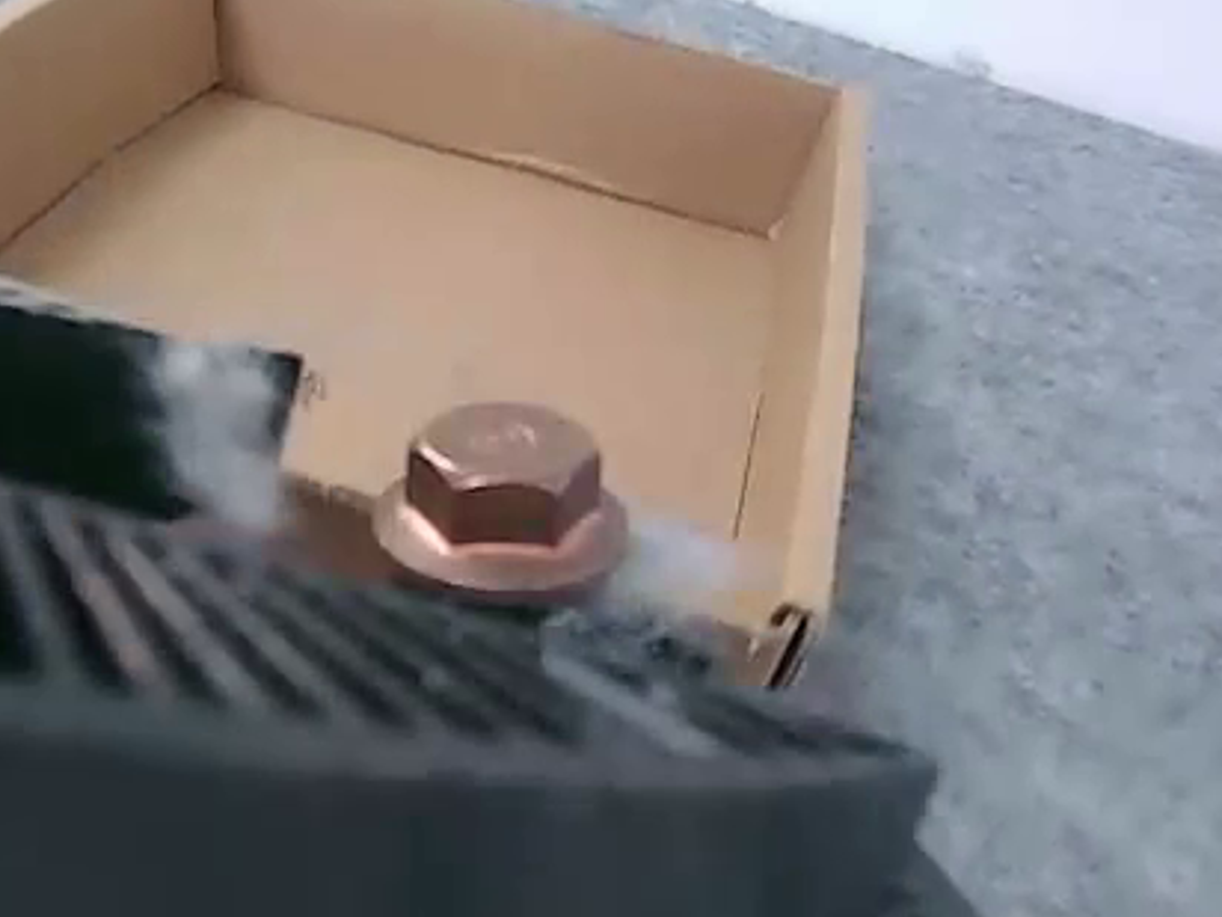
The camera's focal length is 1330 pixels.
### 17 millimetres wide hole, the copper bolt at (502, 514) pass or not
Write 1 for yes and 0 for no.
0

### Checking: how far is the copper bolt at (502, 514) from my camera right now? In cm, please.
15.7 centimetres.

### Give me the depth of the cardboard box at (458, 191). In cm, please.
29.6 centimetres.

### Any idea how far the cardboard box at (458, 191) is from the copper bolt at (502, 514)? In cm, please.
15.0 centimetres.

